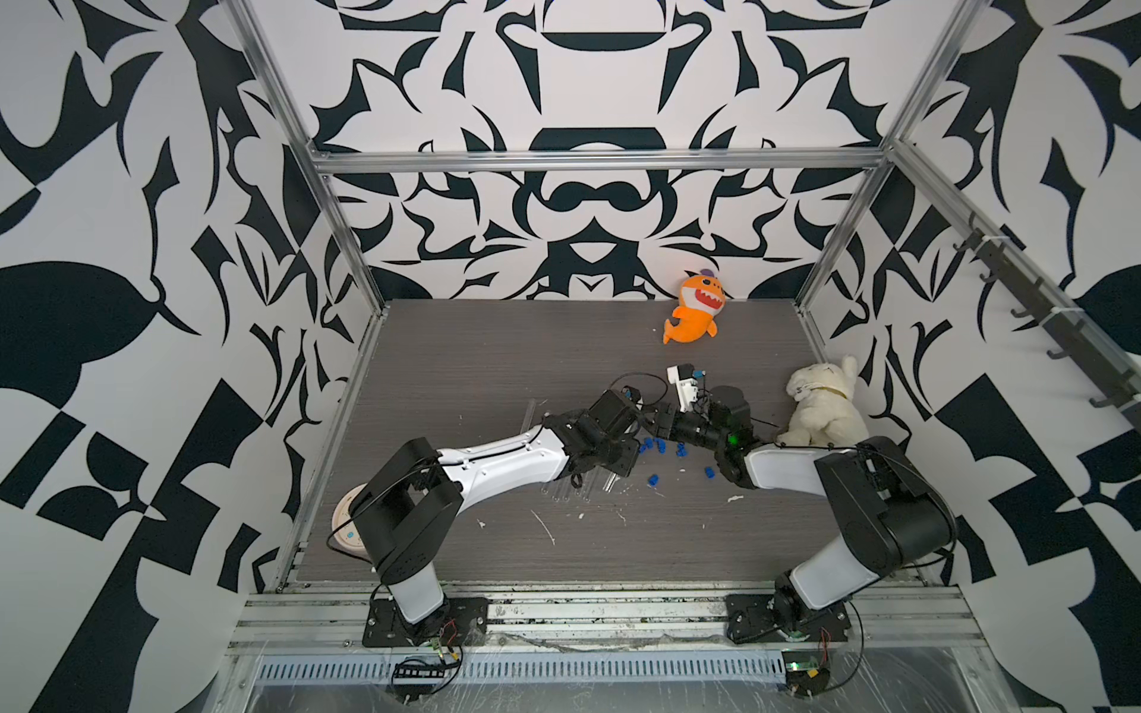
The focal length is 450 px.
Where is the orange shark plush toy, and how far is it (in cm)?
(701, 297), 114.2 cm
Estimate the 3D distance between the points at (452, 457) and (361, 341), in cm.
86.0
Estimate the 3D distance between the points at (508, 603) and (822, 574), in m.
0.50
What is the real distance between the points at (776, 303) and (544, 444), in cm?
95.2
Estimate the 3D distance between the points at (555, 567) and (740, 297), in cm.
88.2
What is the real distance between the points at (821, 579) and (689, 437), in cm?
28.2
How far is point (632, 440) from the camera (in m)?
0.77
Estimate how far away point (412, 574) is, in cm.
48.7
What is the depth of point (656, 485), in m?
0.91
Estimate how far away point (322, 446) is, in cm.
102.1
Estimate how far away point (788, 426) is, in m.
0.97
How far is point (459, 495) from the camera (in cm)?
45.8
